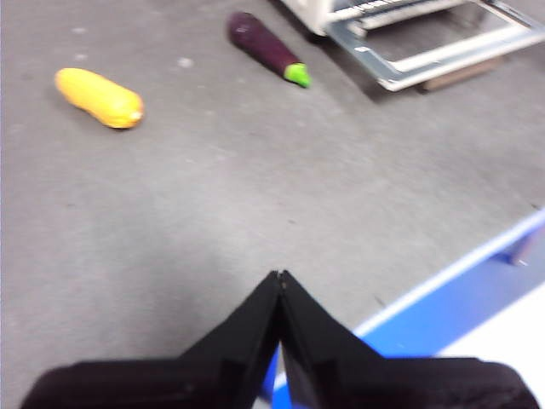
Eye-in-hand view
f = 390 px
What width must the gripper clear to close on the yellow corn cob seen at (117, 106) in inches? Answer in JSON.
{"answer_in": 1.8}
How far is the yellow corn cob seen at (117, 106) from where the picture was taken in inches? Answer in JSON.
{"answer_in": 17.7}
